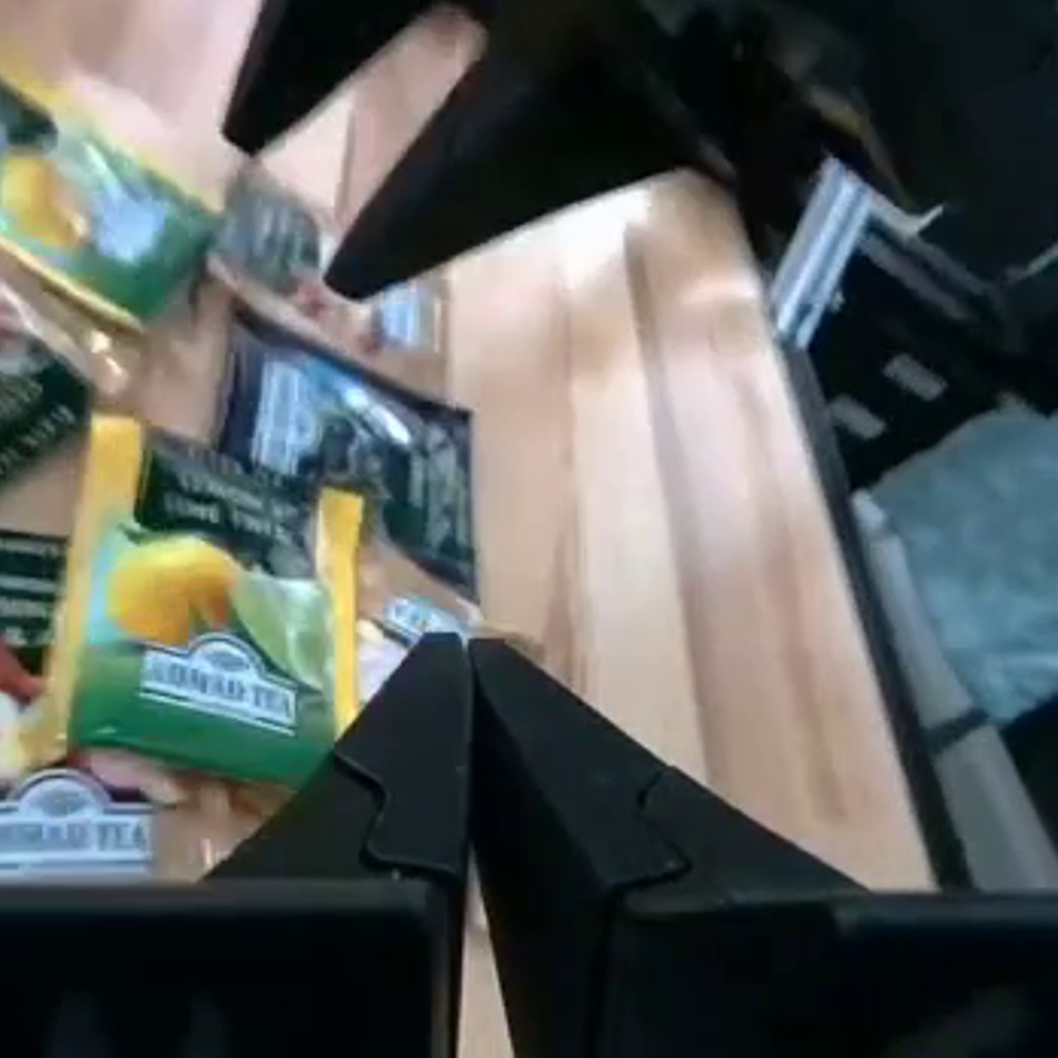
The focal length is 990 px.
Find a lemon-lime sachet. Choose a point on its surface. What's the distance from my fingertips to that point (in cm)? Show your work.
Where the fingertips would meet: at (481, 692), depth ≈ 11.0 cm
Lemon-lime sachet: at (205, 652), depth ≈ 19.1 cm
Ahead = object depth − fingertip depth = 19.1 − 11.0 = 8.1 cm
Right of the fingertips ≈ -4.6 cm
Down from the fingertips ≈ 0.7 cm
Straight-line distance = √(ahead² + right² + down²) = √(8.1² + (-4.6)² + 0.7²) = 9.3 cm
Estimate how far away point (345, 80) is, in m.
0.22
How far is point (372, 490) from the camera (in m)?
0.25
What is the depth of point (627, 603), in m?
0.29
